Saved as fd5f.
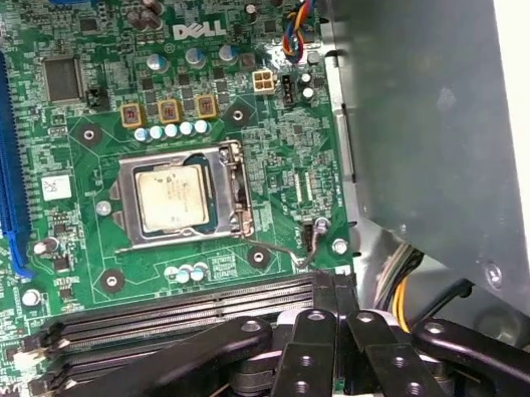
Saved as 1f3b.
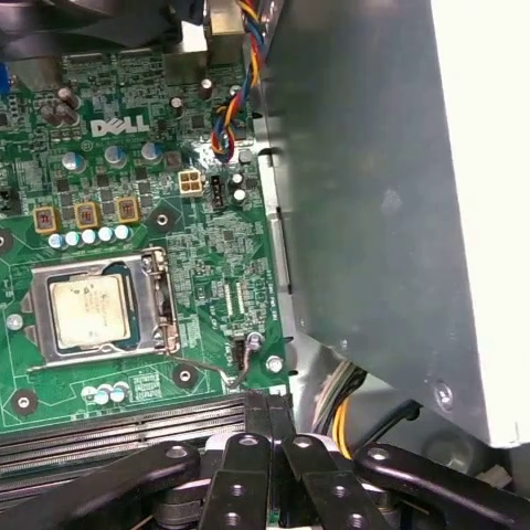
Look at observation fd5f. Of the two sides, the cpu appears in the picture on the left.
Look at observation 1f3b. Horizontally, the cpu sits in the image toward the left.
